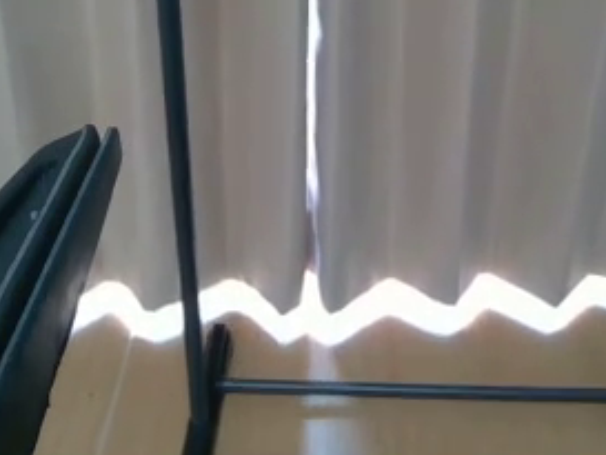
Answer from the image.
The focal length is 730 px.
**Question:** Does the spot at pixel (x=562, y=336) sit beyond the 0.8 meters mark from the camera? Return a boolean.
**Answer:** true

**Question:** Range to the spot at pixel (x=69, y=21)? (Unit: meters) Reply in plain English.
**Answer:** The spot at pixel (x=69, y=21) lies at roughly 0.922 meters from the camera.

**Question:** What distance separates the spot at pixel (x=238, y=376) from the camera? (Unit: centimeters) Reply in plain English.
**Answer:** From the lens, the spot at pixel (x=238, y=376) is about 108.5 centimeters away.

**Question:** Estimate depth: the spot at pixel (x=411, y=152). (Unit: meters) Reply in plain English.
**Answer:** The spot at pixel (x=411, y=152) has a depth from the camera of 1.011 meters.

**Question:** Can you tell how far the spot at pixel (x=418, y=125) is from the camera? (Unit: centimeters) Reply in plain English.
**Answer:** Looking through the camera, the spot at pixel (x=418, y=125) is about 98.6 centimeters away.

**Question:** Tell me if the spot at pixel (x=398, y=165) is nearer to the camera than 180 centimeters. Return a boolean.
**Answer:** true

